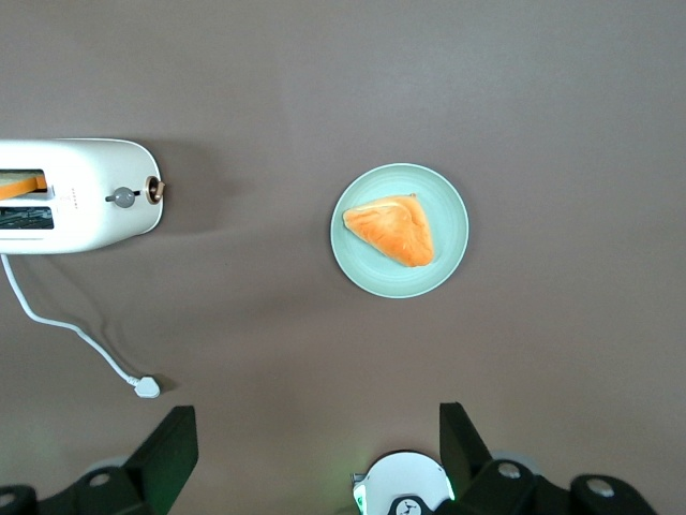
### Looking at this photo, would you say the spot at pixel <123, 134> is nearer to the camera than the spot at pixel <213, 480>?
Yep.

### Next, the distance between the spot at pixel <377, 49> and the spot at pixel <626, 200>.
41.8 cm.

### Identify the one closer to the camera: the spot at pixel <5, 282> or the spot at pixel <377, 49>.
The spot at pixel <377, 49>.

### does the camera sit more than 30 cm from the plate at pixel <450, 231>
Yep.

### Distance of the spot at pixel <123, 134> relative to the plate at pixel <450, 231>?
49.7 cm.

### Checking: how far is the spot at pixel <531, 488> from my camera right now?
8.9 cm.

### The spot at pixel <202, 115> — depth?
58.5 cm.

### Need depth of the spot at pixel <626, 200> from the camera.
59.7 cm.

